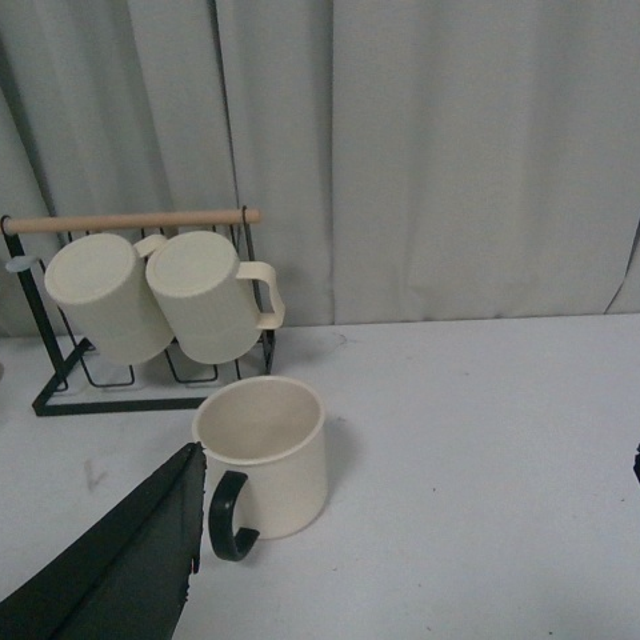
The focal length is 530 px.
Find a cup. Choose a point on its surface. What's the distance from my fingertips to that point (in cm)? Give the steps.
Where the fingertips would meet: pixel (398, 445), depth ≈ 10.0 cm
Cup: pixel (259, 427), depth ≈ 44.3 cm
Forward = object depth - fingertip depth = 44.3 - 10.0 = 34.3 cm
Right of the fingertips ≈ -8.9 cm
Down from the fingertips ≈ 6.2 cm
Total distance = √(forward² + right² + down²) = √(34.3² + (-8.9)² + 6.2²) = 36.0 cm
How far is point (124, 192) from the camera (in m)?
0.523
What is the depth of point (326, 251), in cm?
57.9
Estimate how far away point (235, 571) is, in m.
0.368
